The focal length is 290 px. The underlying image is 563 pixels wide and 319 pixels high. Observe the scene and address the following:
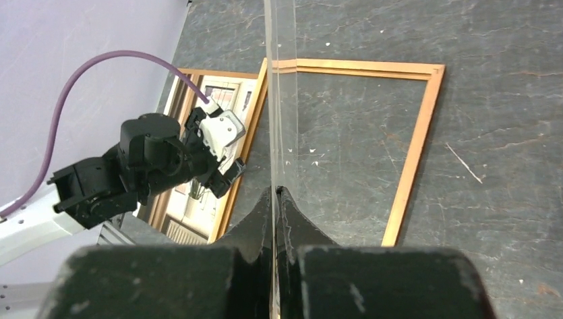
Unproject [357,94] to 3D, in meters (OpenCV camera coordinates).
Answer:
(0.128, -0.110, 0.496)

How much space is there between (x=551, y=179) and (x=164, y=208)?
0.706 meters

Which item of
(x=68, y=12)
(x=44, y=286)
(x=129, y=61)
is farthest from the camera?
(x=129, y=61)

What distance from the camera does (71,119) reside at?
2.338 feet

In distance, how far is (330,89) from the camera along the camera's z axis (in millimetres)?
525

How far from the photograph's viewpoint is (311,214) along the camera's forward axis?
1.647 ft

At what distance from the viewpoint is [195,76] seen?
2.402 ft

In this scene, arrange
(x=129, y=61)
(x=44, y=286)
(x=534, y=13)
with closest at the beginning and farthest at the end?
1. (x=534, y=13)
2. (x=44, y=286)
3. (x=129, y=61)

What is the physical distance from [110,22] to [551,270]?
96.4 cm

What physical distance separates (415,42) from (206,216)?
1.675 feet

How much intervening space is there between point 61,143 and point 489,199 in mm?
883

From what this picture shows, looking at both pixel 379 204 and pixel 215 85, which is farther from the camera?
pixel 215 85

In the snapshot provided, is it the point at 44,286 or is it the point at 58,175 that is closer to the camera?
the point at 58,175

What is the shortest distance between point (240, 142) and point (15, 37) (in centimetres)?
51.7

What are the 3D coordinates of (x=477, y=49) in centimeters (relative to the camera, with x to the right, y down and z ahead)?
(27.7, -15.6, 41.2)

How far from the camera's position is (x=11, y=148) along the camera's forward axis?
637mm

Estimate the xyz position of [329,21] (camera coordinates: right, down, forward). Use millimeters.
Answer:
(90, -262, 551)

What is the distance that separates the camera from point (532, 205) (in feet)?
1.153

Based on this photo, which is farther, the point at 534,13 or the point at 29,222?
the point at 534,13

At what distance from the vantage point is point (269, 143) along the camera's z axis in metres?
0.575

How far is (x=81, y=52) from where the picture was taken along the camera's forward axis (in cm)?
69.6

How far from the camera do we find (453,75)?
16.63 inches

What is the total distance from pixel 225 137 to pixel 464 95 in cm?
34.8
